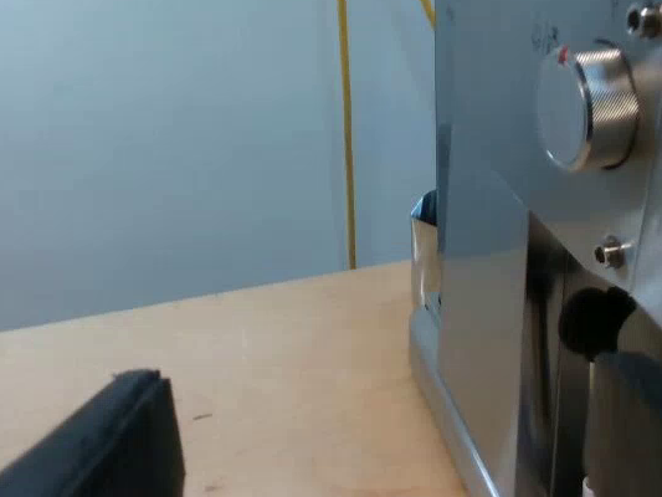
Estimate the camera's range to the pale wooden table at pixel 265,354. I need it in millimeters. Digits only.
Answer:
569
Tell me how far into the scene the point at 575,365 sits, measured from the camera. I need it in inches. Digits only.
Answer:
12.3
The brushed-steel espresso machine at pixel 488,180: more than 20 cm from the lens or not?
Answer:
Yes.
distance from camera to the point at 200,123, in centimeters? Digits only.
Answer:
102.7
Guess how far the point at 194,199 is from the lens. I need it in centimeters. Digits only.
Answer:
107.7
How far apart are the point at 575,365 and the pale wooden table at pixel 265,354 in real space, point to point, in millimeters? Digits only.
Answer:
300
